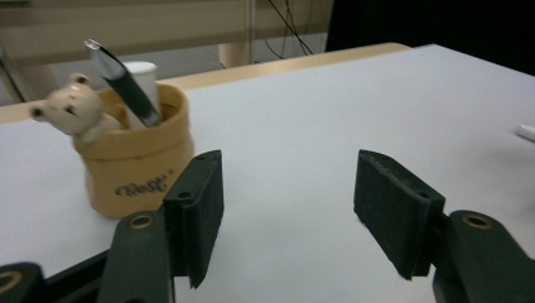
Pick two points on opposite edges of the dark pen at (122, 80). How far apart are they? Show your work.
Real span ≈ 1.2 cm
Endpoints: (113, 89), (130, 74)
Span in the image = √((130 - 113)² + (89 - 74)²) = 23 px
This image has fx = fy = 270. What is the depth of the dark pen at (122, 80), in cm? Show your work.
Depth = focal length · real span / span in the image = 270 · 1.2 / 23 = 14.1 cm
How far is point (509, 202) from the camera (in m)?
0.238
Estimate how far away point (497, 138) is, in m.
0.313
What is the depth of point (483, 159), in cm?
28.3
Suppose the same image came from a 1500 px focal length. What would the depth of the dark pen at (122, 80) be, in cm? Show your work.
Depth = focal length · real span / span in the image = 1500 · 1.2 / 23 = 78.3 cm
